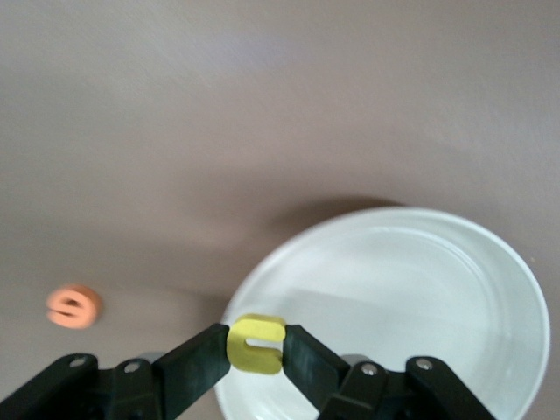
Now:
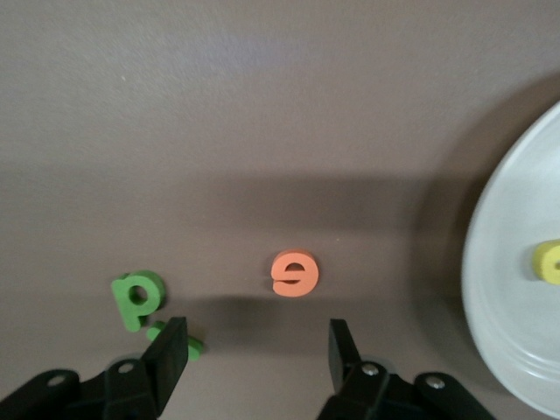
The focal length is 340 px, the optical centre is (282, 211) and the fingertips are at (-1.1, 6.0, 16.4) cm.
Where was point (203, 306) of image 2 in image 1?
out of view
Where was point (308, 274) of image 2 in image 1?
[82, 309]
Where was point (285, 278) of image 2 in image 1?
[60, 310]
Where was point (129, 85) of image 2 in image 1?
out of view
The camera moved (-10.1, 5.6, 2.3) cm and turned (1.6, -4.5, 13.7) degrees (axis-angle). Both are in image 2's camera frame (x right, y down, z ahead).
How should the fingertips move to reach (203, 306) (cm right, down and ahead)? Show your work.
Match in image 1: out of view, so can't triangulate
Depth by eye ≈ 19.1 cm
Right of the camera = (x - centre x) · depth / focal length = (203 - 282) · 19.1 / 340 = -4.4 cm
Down from the camera = (y - centre y) · depth / focal length = (306 - 211) · 19.1 / 340 = 5.3 cm
Offset = (right, down, depth) - fingertips = (-4.4, 5.3, 19.1) - (-1.1, 6.0, 16.4) = (-3.3, -0.7, 2.7) cm
Between the fingers? no
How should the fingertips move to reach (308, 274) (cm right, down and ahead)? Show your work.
Match in image 1: (82, 309)
Lens distortion: small
Corrected for the turn = (82, 309) rotated by (-1.6, 4.5, -13.7) degrees = (143, 356)
Shift in x = 143 - 308 = -165 px
Pixels from centre = 143 - 282 = -139 px
Depth = (focal length · move right - pixels from centre · move ahead) / shift = (340 · (-10.1) - (-139) · 2.3) / (-165) = (-3434 - (-319.7)) / (-165) = -3114.3 / (-165) = 18.9 cm
Right of the camera = (x - centre x) · depth / focal length = (308 - 282) · 18.9 / 340 = 1.4 cm
Down from the camera = (y - centre y) · depth / focal length = (274 - 211) · 18.9 / 340 = 3.5 cm
Offset = (right, down, depth) - fingertips = (1.4, 3.5, 18.9) - (-1.1, 6.0, 16.4) = (2.5, -2.5, 2.5) cm
Between the fingers? no
